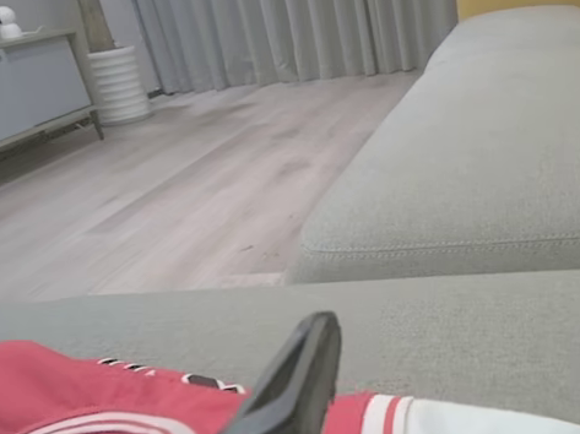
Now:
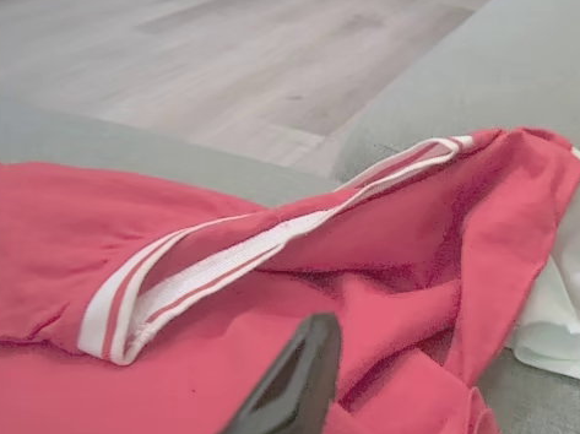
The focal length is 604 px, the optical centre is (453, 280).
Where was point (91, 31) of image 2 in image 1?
[50, 245]
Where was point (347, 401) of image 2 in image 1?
hidden
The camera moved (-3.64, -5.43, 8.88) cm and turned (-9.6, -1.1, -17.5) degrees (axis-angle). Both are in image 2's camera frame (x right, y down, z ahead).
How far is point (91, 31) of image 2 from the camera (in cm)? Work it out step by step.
Match in image 1: (50, 245)
Lens distortion: too large to triangulate
Depth ≈ 153.6 cm
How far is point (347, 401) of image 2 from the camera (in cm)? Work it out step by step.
Match in image 1: hidden, so can't triangulate
Depth ≈ 20.8 cm
